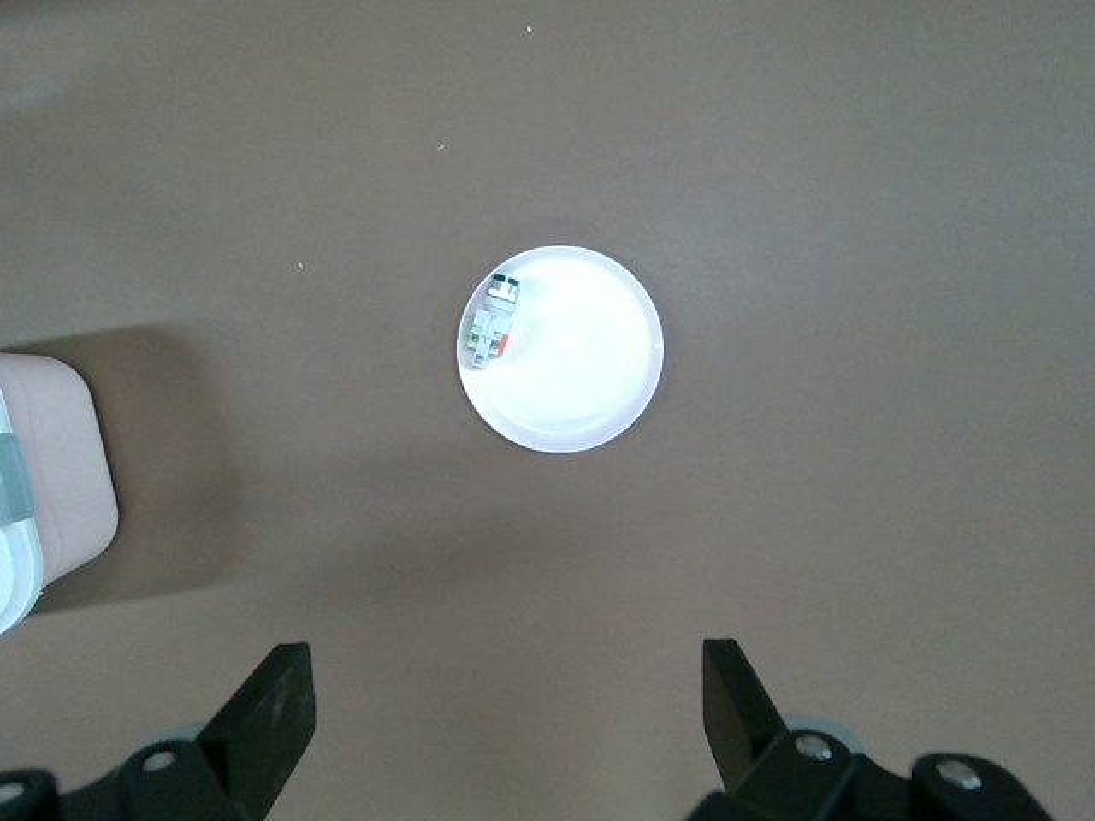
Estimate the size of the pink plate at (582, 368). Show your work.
Actual size ~ 18.6 cm
Opposite edges: (560, 247), (560, 454)
Apparent size = 454 - 247 = 207 px
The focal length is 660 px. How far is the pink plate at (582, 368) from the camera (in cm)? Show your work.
Distance from the camera = focal length * actual size / apparent size = 660 * 18.6 / 207 = 59.3 cm
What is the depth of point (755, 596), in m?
0.626
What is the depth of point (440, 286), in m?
0.605
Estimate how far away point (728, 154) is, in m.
0.588
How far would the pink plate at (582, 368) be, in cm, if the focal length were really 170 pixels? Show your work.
Distance from the camera = focal length * actual size / apparent size = 170 * 18.6 / 207 = 15.3 cm
